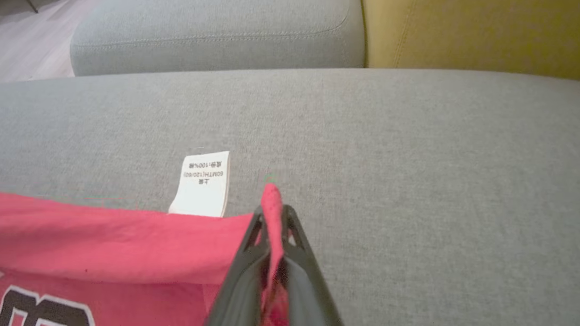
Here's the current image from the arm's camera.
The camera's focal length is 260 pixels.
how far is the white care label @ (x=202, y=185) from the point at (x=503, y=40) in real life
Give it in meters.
Approx. 0.398 m.
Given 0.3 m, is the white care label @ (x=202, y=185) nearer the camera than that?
Yes.
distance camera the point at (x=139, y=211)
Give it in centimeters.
Approx. 17.1 cm.
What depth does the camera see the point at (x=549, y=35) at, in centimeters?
Approx. 33.4 cm.
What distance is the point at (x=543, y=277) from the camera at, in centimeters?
Approx. 15.2 cm.
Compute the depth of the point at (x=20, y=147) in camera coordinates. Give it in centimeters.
Approx. 24.4 cm.
